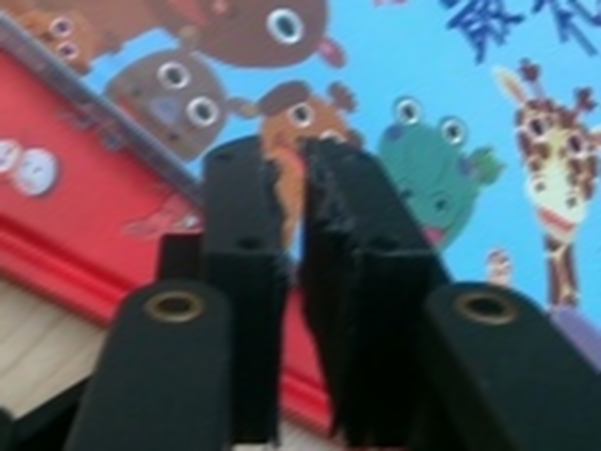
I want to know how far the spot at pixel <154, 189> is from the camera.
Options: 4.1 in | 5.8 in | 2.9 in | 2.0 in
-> 5.8 in
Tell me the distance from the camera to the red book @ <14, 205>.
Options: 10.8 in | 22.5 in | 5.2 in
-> 5.2 in
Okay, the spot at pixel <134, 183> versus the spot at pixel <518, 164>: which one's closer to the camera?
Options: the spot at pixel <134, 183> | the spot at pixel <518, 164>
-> the spot at pixel <134, 183>
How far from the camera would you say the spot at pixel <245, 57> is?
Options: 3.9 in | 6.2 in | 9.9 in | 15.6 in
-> 6.2 in
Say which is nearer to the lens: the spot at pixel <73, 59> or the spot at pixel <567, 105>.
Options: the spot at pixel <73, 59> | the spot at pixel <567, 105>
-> the spot at pixel <73, 59>
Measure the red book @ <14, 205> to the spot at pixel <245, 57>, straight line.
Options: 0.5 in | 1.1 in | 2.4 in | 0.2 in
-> 2.4 in
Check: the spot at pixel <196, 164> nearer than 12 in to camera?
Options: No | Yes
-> Yes
